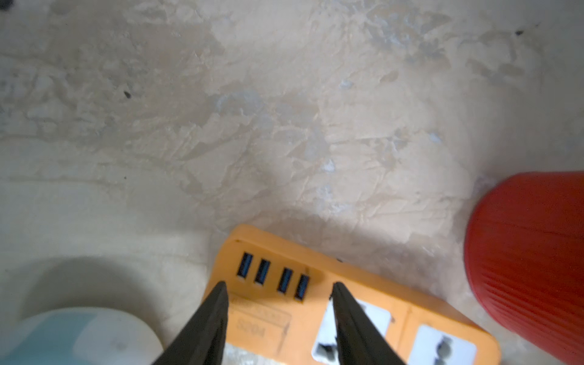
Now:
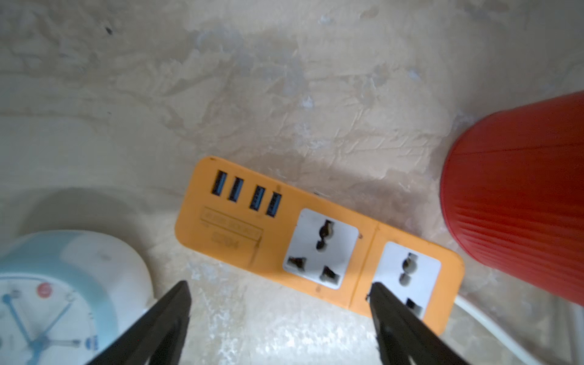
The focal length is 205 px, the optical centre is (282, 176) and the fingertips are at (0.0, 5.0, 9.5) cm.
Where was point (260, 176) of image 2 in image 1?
[288, 258]
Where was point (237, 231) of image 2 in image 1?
[263, 317]
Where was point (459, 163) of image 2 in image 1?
[484, 231]
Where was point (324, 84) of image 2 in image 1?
[345, 147]
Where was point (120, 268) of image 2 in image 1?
[137, 357]
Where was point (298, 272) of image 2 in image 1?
[327, 360]
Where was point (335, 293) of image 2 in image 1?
out of view
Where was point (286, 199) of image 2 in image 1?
[315, 282]
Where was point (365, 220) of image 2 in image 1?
[397, 302]
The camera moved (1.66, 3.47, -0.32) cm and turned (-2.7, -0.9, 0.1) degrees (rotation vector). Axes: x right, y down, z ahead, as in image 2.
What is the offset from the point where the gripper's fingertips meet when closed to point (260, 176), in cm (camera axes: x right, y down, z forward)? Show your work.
Match in image 1: (288, 258)
Lens distortion: small
With the camera's turn undone = (288, 258) rotated by (2.7, 0.9, -0.1) degrees = (291, 247)
Shift in y = 247 − 176 = 71 px
Pixels from centre = 247 − 176 = 71 px
Depth = (focal length × move down − pixels from centre × move ahead) ÷ shift = (205 × 3.47 − 71 × (-0.32)) ÷ 71 = (711.35 − (-22.72)) ÷ 71 = 734.07 ÷ 71 = 10.3 cm
Right of the camera = (x − centre x) × depth ÷ focal length = (260 − 282) × 10.3 ÷ 205 = -1.1 cm
Down from the camera = (y − centre y) × depth ÷ focal length = (176 − 176) × 10.3 ÷ 205 = 0.0 cm
From the fingertips = (right, down, depth) − fingertips = (-1.1, 0.0, 10.3) − (0.0, 5.0, 9.5) = (-1.1, -5.0, 0.8) cm
Would closing now pinch that exact spot? no
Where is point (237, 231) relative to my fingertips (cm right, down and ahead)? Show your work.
Match in image 1: (263, 317)
Lens distortion: small
With the camera's turn undone = (263, 317) rotated by (2.7, 0.9, -0.1) degrees = (267, 303)
Shift in y = 303 − 231 = 72 px
Pixels from centre = 303 − 176 = 127 px
Depth = (focal length × move down − pixels from centre × move ahead) ÷ shift = (205 × 3.47 − 127 × (-0.32)) ÷ 72 = (711.35 − (-40.64)) ÷ 72 = 751.99 ÷ 72 = 10.4 cm
Right of the camera ≈ -2.3 cm
Down from the camera ≈ 2.6 cm
From the fingertips = (right, down, depth) − fingertips = (-2.3, 2.6, 10.4) − (0.0, 5.0, 9.5) = (-2.3, -2.4, 0.9) cm
Would closing now pinch that exact spot? no
